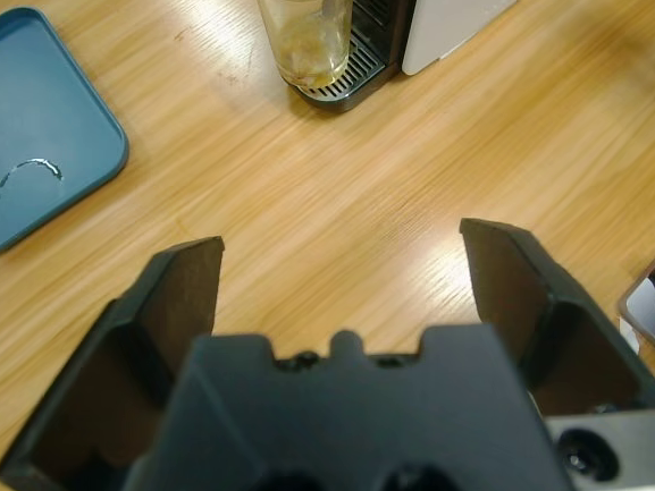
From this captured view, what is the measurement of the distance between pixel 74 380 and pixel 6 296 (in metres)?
0.315

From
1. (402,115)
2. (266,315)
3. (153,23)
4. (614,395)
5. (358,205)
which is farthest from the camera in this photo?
(153,23)

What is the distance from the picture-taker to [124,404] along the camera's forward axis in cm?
7.3

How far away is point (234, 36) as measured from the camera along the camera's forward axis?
35.2 cm

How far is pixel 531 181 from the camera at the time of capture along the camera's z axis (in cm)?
30.1

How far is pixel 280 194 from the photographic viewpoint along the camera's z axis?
0.304 meters

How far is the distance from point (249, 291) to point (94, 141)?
0.664ft

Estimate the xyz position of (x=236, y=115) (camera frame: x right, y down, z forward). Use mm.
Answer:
(-85, -122, 327)

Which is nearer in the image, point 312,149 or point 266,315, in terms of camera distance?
point 266,315

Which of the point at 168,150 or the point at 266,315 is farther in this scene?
the point at 168,150

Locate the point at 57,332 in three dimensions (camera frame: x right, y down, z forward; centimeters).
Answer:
(-21.8, 7.1, 27.6)

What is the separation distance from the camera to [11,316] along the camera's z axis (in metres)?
0.281

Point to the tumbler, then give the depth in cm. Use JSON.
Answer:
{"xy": [303, 19], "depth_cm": 23.7}

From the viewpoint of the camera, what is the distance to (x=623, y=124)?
0.315m

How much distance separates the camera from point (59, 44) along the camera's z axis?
0.344m

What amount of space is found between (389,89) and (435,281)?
0.192 meters

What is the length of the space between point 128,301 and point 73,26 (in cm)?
42.8

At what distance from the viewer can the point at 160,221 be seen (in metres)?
0.300
